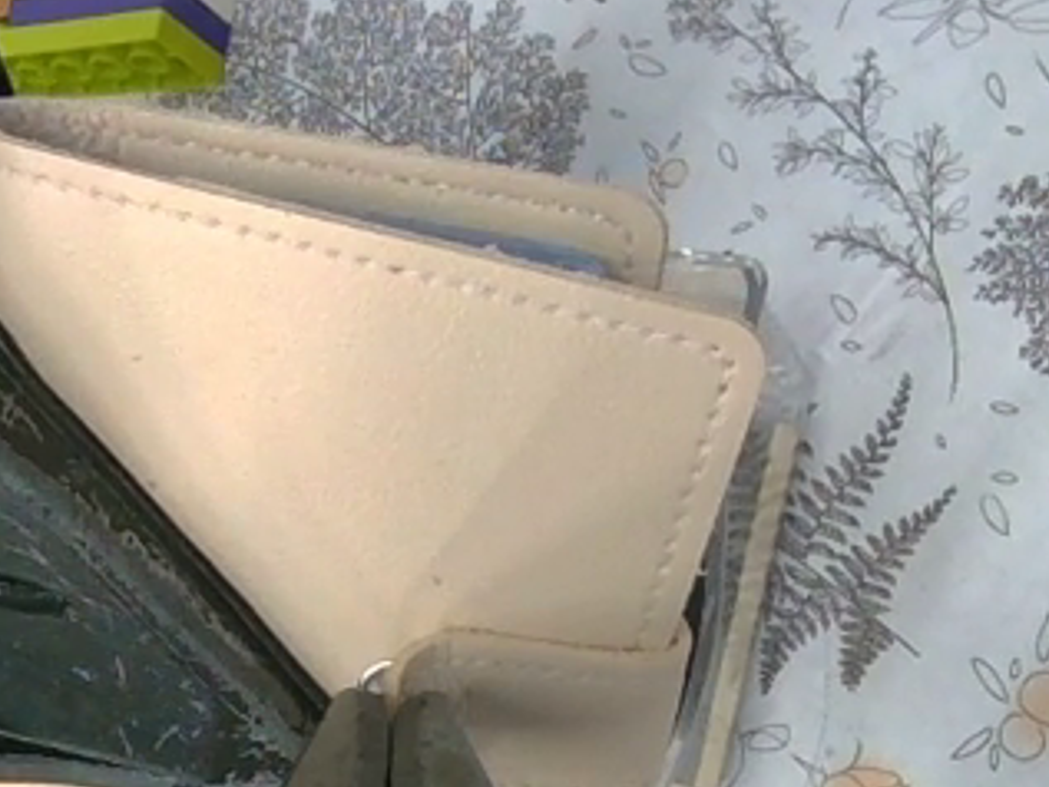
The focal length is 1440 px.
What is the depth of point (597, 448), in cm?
13.6
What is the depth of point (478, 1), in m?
0.401
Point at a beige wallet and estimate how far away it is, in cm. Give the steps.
Position in the image: (359, 332)
Endpoints: (6, 100), (685, 590)
Span in the image = √((685 − 6)² + (590 − 100)²) = 837 px
True span ≈ 8.4 cm
Depth = focal length × true span ÷ span in the image = 1440 × 8.4 ÷ 837 = 14.5 cm
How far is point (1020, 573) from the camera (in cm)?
30.4
